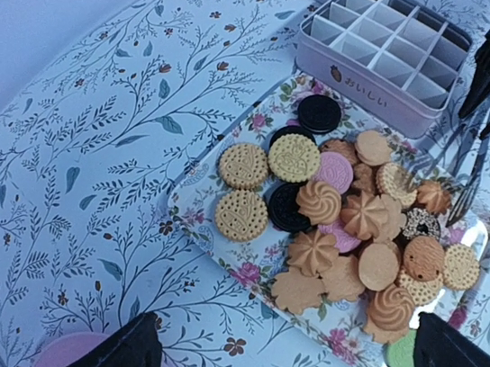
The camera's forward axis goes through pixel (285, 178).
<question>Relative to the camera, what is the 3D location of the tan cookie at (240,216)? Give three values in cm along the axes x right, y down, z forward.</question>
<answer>(-3.9, 3.3, 26.6)</answer>
